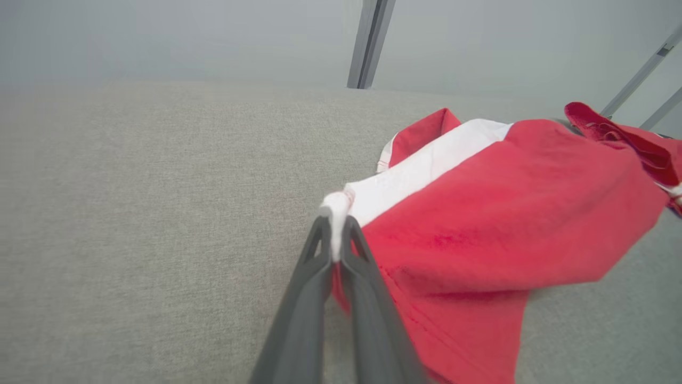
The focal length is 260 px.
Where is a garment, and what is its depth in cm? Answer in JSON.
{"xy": [505, 208], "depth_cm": 15.3}
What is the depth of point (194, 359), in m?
0.12
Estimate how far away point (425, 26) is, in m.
0.59
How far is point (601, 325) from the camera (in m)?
0.17
